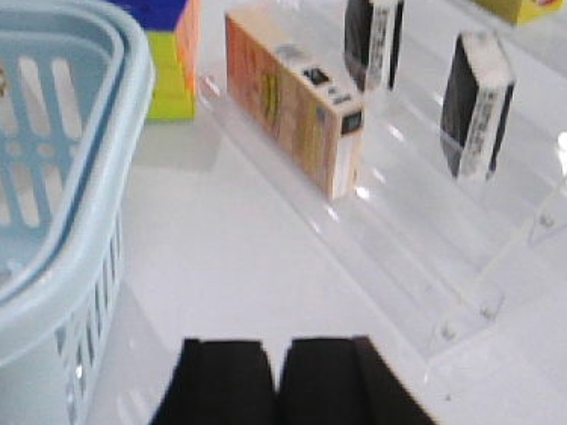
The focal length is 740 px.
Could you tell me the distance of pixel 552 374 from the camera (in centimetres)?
45.1

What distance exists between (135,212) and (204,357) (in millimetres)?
439

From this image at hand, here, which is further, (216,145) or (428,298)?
(216,145)

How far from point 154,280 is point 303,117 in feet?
0.501

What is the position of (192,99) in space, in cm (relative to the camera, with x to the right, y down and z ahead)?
(-7.4, -9.3, 60.5)

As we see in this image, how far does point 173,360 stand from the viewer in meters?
0.448

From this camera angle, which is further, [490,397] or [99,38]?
[490,397]

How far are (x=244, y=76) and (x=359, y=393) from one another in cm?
50.1

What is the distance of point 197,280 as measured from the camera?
0.493 meters

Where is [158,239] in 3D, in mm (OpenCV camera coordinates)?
(-87, 19, 516)

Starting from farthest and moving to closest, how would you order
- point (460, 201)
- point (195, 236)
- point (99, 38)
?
point (460, 201)
point (195, 236)
point (99, 38)

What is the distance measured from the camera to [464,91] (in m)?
0.427

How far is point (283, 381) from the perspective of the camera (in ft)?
0.337

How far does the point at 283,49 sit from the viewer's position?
1.752 ft

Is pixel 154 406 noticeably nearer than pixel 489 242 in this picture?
Yes

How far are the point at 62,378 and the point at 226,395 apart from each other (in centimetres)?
25.7

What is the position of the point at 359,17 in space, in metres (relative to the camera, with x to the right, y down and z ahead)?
(0.050, -0.128, 0.489)

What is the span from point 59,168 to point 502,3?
11.19 inches

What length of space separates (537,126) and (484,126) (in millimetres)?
211

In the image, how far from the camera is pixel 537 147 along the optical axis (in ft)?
1.941

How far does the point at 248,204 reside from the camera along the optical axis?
1.780 feet

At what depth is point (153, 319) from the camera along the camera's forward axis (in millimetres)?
469

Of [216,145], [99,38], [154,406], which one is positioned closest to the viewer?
[99,38]
